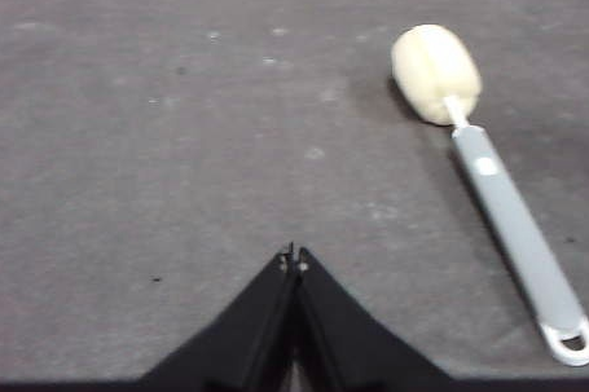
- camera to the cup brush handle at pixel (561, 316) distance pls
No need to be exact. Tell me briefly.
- The depth of the cup brush handle at pixel (561, 316) is 26 cm.
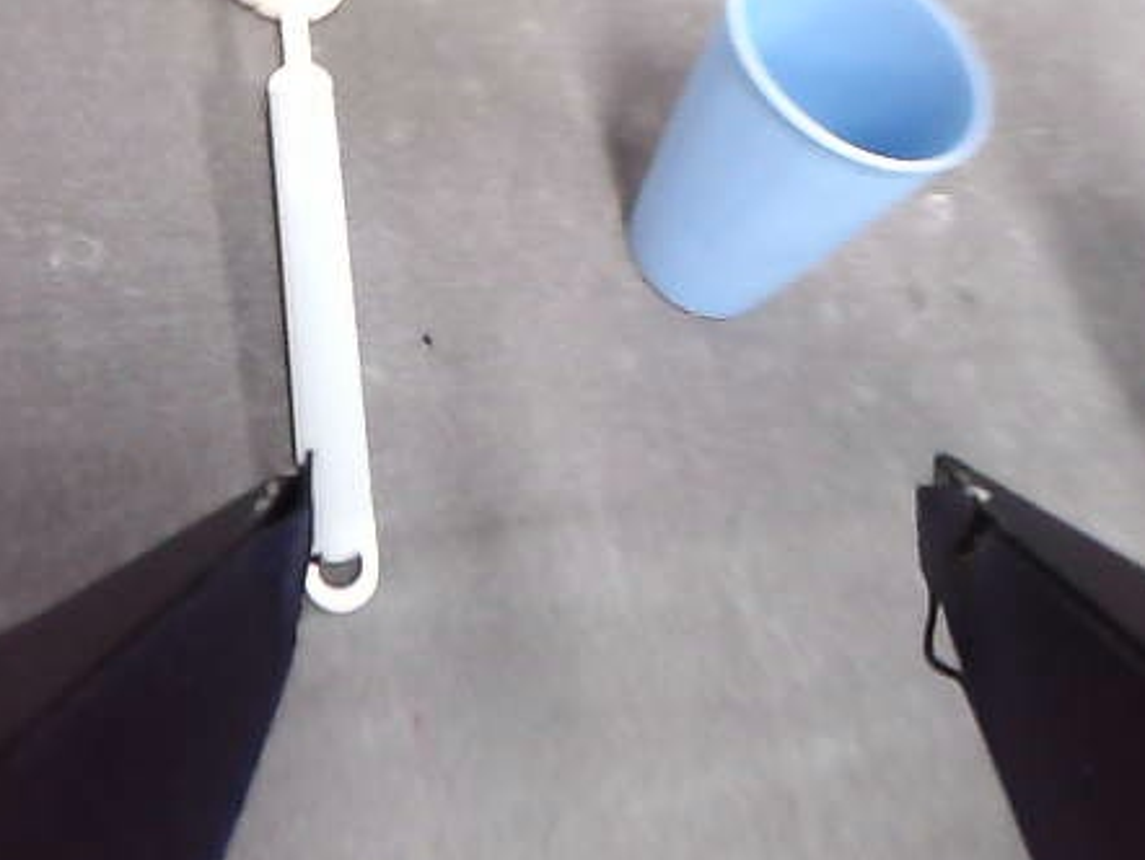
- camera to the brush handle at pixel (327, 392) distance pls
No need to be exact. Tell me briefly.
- The depth of the brush handle at pixel (327, 392) is 32 cm.
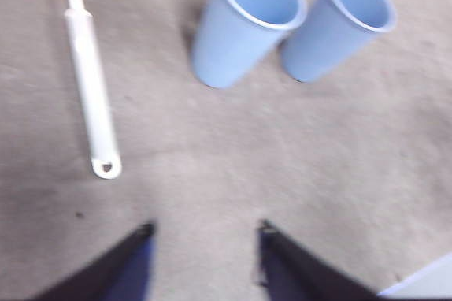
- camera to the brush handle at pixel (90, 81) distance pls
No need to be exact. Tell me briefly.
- The depth of the brush handle at pixel (90, 81) is 31 cm.
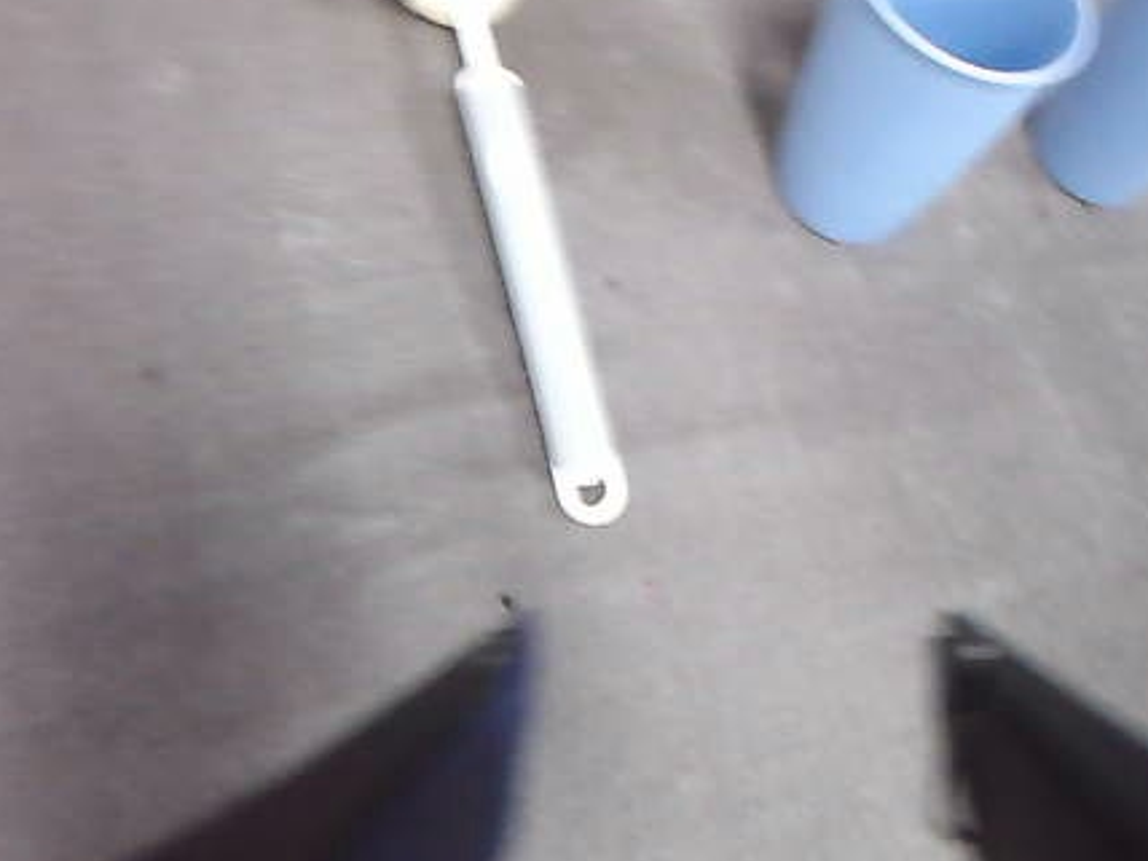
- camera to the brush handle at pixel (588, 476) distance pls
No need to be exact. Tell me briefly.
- The depth of the brush handle at pixel (588, 476) is 38 cm.
